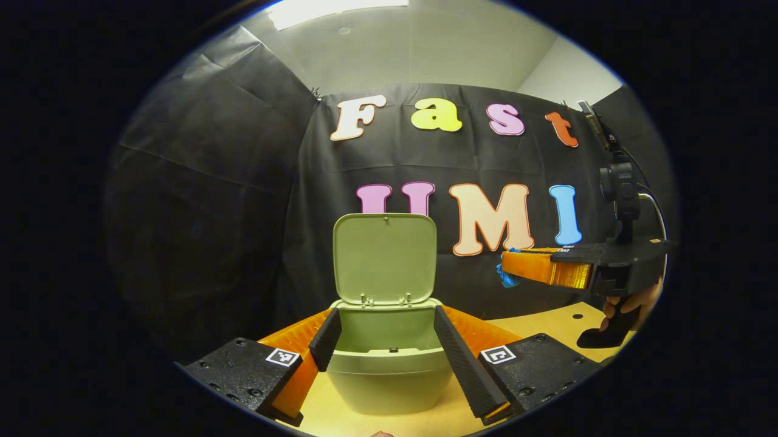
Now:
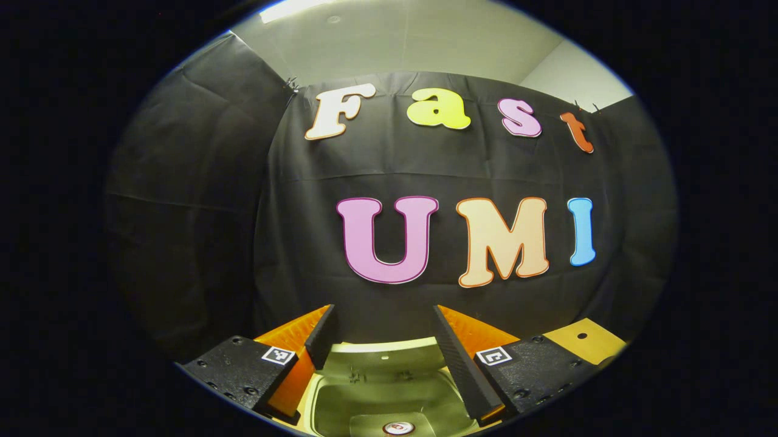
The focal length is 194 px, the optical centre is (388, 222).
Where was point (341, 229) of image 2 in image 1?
[359, 208]
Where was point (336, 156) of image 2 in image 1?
[355, 153]
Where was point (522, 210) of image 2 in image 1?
[505, 194]
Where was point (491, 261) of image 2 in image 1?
[480, 234]
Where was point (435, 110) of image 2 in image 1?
[433, 117]
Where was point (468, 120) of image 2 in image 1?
[460, 124]
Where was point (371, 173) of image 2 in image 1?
[383, 166]
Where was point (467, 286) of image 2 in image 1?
[460, 254]
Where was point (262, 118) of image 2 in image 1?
[294, 121]
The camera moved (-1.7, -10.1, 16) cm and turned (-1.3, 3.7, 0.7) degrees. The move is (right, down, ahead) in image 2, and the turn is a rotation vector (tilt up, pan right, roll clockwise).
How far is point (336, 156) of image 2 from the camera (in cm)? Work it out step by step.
Match in image 1: (355, 153)
Lens distortion: too large to triangulate
Estimated depth ≈ 60.2 cm
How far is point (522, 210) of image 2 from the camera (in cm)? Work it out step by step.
Match in image 1: (505, 194)
Lens distortion: too large to triangulate
Estimated depth ≈ 50.3 cm
